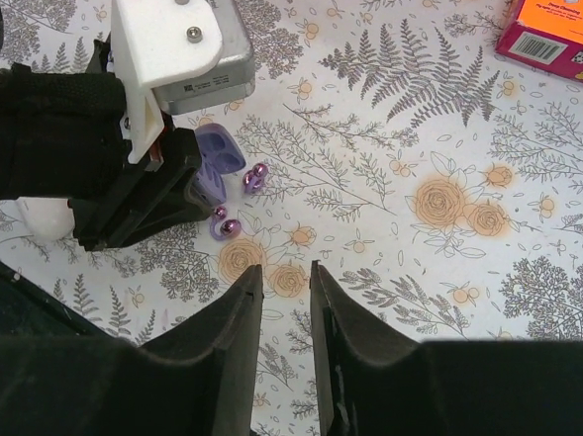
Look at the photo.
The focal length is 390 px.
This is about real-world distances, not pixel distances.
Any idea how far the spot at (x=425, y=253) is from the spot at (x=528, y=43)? about 192 millimetres
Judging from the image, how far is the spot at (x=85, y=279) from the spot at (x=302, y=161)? about 211 millimetres
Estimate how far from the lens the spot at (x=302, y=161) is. about 338 millimetres
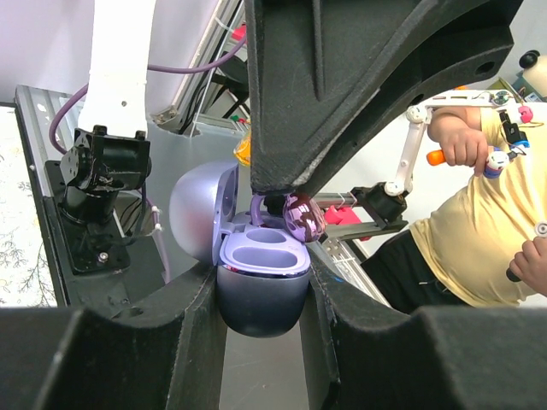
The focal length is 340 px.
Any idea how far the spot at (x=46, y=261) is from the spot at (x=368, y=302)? about 422 millimetres
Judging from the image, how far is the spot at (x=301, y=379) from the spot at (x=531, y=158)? about 812 millimetres
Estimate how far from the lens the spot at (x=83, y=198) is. about 413 millimetres
